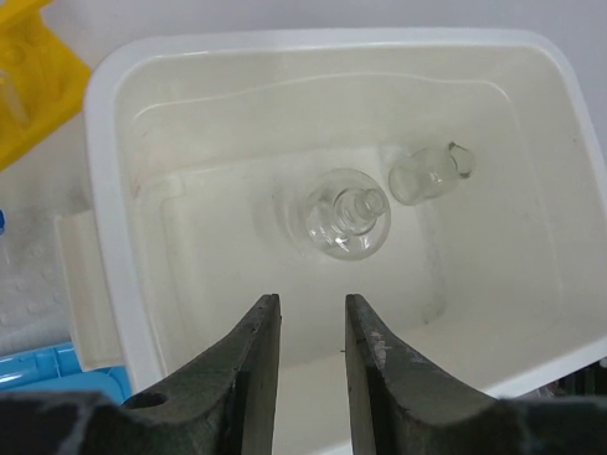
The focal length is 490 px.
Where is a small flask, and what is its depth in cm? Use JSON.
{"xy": [432, 171], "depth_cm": 42.9}
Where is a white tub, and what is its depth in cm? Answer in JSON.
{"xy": [502, 277], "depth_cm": 42.6}
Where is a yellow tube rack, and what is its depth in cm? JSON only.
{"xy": [0, 82], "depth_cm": 29.6}
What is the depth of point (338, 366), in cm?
42.6
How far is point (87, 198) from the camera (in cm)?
38.1
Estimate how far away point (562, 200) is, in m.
0.364
